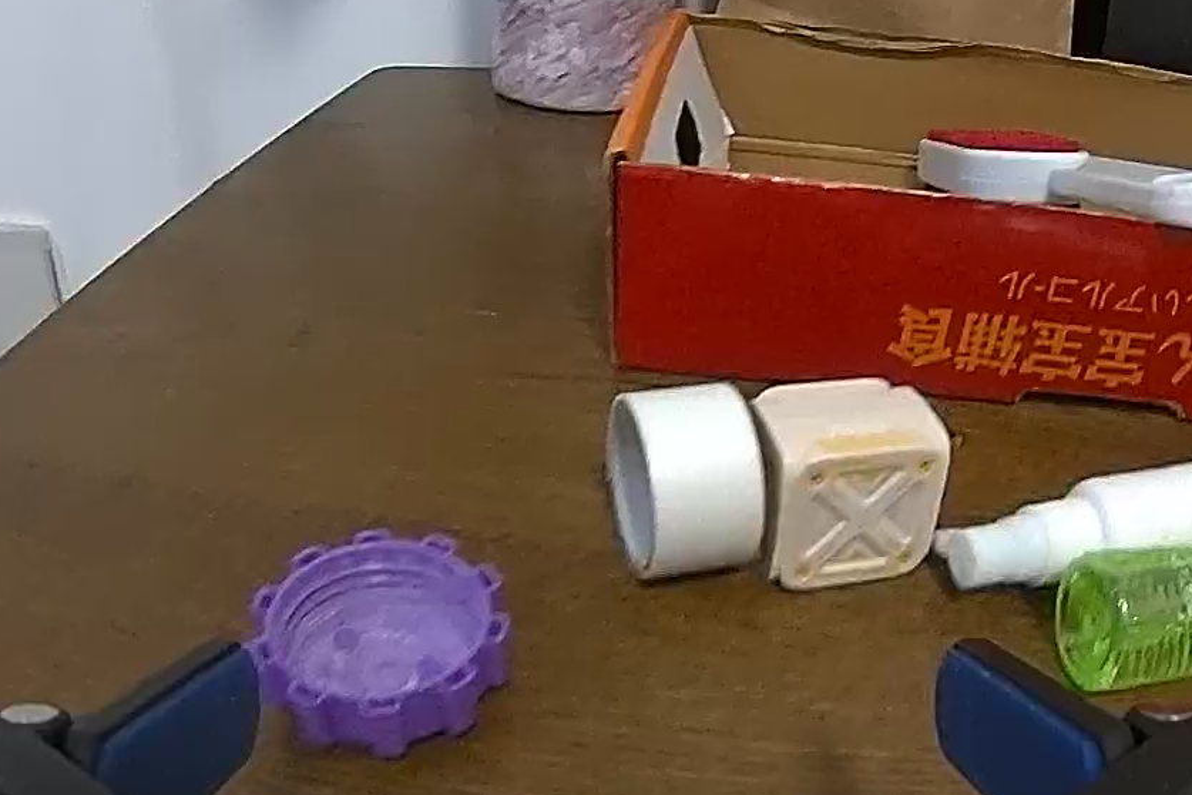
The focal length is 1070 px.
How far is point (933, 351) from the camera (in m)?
0.321
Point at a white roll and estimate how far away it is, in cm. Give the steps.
Location: (685, 480)
Edges: (677, 387), (696, 573)
Size in the image = √((696 − 677)² + (573 − 387)²) = 187 px
True size ≈ 4.3 cm
Depth = focal length × true size / size in the image = 1070 × 4.3 / 187 = 24.6 cm
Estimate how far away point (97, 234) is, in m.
0.836
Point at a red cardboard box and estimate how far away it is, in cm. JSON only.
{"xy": [1048, 328], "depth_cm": 30.9}
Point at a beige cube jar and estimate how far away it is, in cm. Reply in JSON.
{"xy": [852, 485], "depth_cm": 24.2}
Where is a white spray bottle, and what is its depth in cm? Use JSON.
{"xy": [1120, 516], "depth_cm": 23.9}
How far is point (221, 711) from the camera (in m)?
0.124
